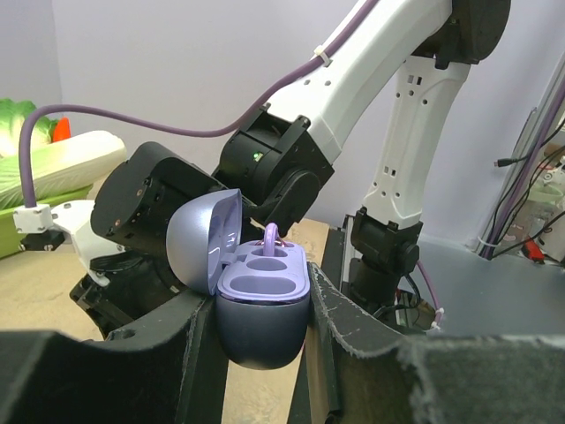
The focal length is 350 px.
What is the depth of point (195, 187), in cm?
22.5
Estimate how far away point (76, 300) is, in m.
0.274
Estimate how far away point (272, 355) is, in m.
0.107
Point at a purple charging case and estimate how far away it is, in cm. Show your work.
Pixel: (261, 291)
Edges: (197, 198), (298, 353)
Span in the image = sqrt((298 - 197)^2 + (353 - 198)^2) = 185 px
True span ≈ 6.1 cm
Depth = focal length * true span / span in the image = 350 * 6.1 / 185 = 11.5 cm
